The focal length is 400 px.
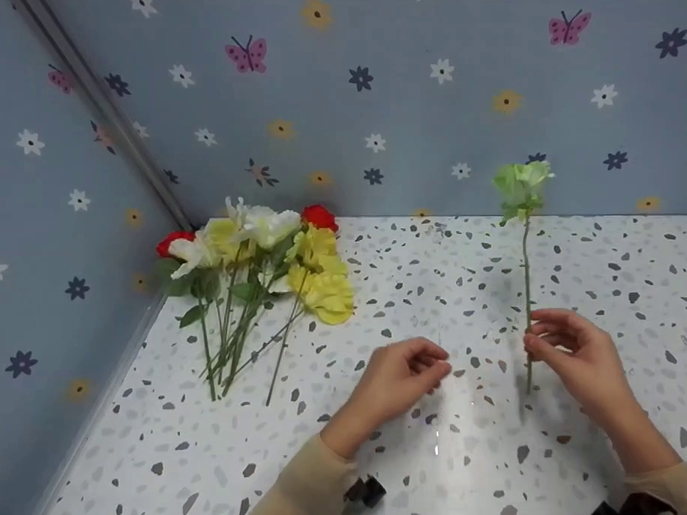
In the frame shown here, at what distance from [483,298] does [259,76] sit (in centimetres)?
51.3

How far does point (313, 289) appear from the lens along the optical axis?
686mm

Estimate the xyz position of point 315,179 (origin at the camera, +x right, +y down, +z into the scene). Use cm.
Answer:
(-5.2, -15.1, 78.4)

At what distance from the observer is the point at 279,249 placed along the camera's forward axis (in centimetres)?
72.9

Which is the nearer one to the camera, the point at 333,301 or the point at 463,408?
the point at 463,408

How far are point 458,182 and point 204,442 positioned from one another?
595 millimetres

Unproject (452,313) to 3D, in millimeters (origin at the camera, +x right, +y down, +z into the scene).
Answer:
(181, 94, 641)

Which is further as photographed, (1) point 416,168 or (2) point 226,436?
(1) point 416,168

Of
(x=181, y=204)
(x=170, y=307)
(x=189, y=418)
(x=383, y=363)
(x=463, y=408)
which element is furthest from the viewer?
(x=181, y=204)

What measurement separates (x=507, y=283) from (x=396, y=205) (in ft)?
0.904

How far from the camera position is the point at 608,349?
40.7 cm

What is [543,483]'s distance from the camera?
45.8 cm

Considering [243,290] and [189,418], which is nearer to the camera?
[189,418]

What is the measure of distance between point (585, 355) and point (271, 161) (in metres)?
0.621

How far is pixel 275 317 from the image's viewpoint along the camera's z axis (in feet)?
2.329

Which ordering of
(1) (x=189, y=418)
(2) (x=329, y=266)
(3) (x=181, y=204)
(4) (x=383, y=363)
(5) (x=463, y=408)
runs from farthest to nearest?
(3) (x=181, y=204) → (2) (x=329, y=266) → (1) (x=189, y=418) → (5) (x=463, y=408) → (4) (x=383, y=363)

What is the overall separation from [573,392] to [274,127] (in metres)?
0.616

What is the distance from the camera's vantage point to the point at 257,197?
84.0 cm

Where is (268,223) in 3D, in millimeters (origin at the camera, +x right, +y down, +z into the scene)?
(-129, -59, 721)

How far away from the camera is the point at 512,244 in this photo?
2.328 feet

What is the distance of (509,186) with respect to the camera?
478mm

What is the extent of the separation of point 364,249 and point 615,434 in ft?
1.651

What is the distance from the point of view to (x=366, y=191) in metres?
0.784
